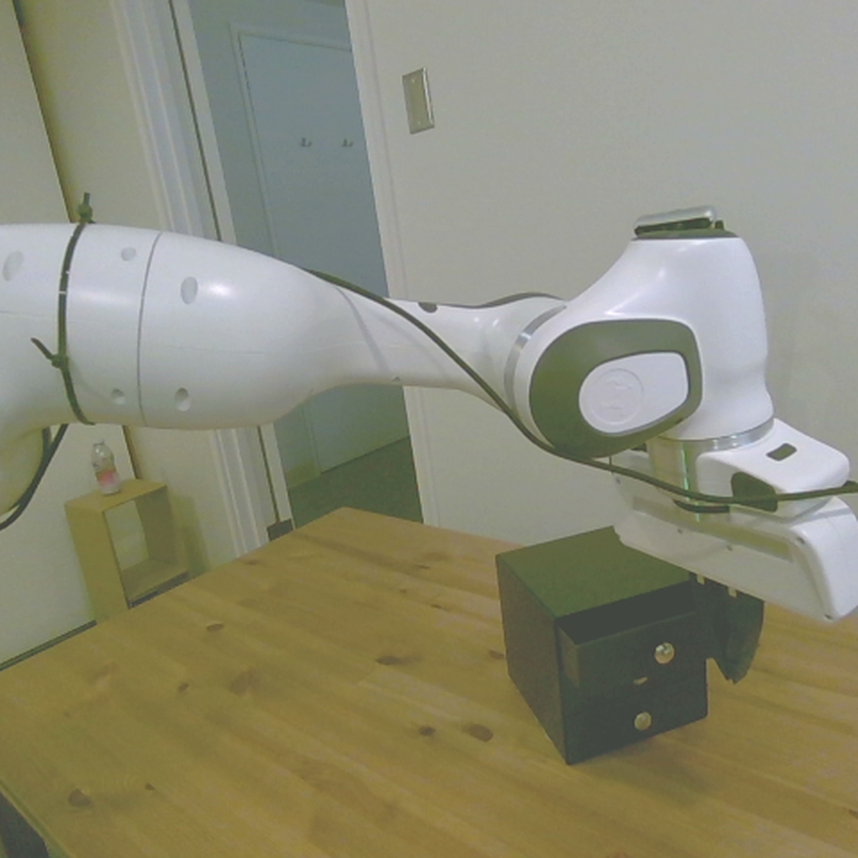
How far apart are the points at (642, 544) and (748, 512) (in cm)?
13.2
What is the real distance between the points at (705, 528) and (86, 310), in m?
0.42
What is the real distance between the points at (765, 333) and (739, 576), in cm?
17.2
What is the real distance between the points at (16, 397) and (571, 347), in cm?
29.2
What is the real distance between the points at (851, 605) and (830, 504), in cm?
6.4
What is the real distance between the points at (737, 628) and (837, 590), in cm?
11.0
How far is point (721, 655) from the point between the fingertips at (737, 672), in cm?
2.4
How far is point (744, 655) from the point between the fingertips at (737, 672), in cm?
3.2
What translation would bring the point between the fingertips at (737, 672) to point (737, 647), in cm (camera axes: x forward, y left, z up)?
-2.6, 1.1, 2.8
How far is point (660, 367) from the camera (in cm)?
41.4
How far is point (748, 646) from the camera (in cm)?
53.7
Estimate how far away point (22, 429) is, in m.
0.36
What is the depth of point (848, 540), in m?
0.44
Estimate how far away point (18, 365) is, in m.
0.34
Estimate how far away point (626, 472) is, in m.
0.56
